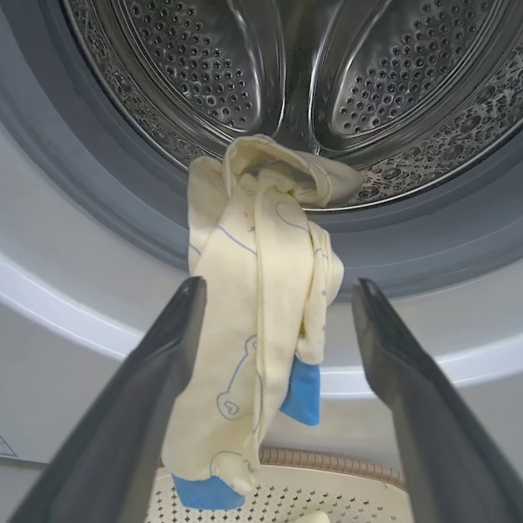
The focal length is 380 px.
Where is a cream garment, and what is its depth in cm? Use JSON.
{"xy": [263, 257], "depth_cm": 19.0}
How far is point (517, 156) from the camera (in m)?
0.23
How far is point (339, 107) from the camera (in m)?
0.52
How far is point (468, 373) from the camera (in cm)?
25.2
